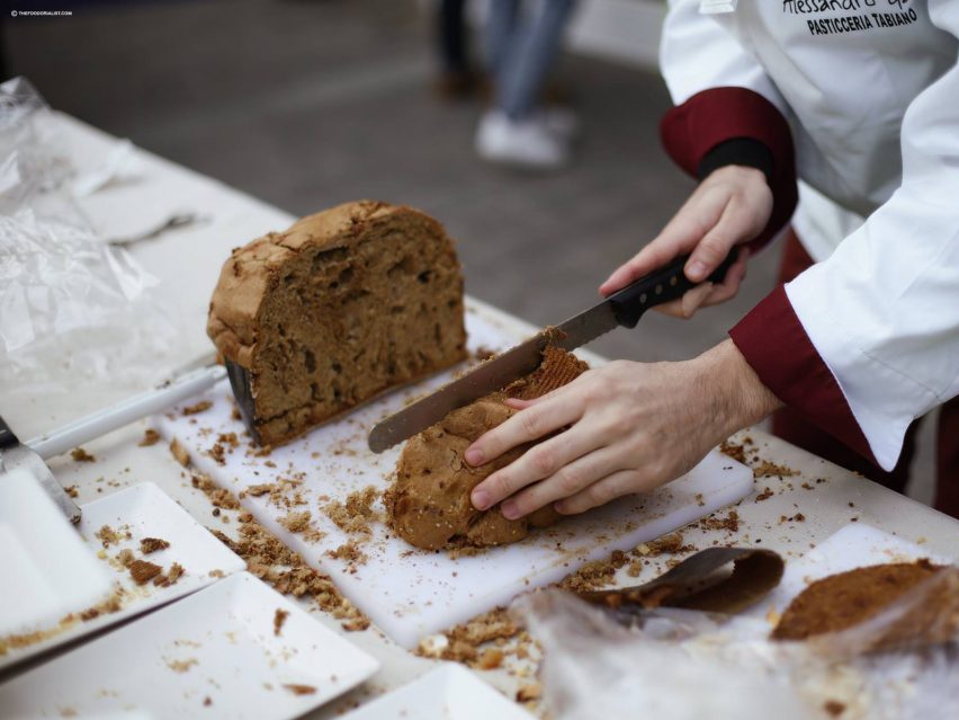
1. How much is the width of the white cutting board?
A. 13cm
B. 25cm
B. 25cm
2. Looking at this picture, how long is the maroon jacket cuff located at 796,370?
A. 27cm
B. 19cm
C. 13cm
C. 13cm
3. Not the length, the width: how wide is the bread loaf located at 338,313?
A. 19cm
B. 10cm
A. 19cm
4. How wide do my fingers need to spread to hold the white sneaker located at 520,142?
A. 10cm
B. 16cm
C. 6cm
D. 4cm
A. 10cm
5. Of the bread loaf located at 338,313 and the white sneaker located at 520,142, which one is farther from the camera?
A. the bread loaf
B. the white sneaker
B. the white sneaker
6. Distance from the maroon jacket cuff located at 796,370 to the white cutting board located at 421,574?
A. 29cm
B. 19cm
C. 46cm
A. 29cm
